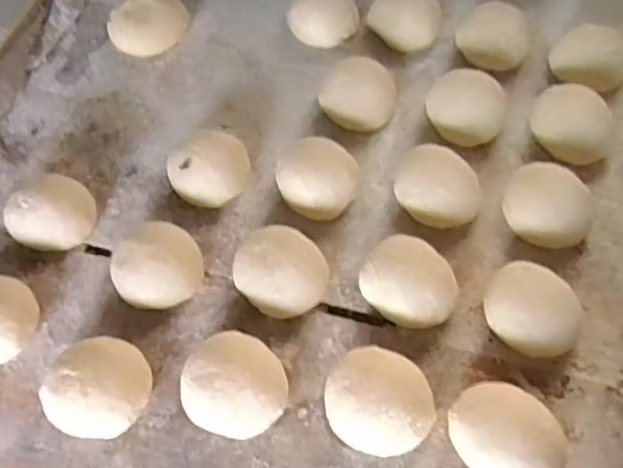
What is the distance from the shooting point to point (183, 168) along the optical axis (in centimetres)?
44.4

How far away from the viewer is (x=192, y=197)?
1.486 feet

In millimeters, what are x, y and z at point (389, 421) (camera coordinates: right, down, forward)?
(46, 112, 350)

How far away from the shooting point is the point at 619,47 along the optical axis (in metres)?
0.489

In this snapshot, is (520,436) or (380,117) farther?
(380,117)

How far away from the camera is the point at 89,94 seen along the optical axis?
53.3 cm

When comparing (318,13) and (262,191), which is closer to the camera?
(262,191)

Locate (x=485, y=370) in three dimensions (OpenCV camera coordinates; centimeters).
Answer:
(11.8, 9.2, 39.6)

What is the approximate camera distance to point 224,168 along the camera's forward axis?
1.478 ft

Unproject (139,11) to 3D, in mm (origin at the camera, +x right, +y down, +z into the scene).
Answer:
(-158, -205, 539)

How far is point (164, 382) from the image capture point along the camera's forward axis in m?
0.401

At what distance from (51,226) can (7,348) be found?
9.3 centimetres

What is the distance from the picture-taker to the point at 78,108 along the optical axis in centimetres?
52.6

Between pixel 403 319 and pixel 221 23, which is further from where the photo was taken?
pixel 221 23

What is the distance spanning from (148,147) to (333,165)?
0.553ft

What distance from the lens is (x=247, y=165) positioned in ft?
1.555

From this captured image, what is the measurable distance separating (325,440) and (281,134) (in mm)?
250

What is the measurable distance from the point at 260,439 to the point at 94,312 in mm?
155

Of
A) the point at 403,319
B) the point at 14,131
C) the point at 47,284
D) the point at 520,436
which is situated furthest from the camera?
the point at 14,131

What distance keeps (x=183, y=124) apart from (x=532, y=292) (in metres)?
0.313

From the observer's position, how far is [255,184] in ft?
1.563

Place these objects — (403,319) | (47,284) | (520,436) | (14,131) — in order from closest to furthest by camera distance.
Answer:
(520,436)
(403,319)
(47,284)
(14,131)

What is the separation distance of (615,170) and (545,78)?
10.7 centimetres
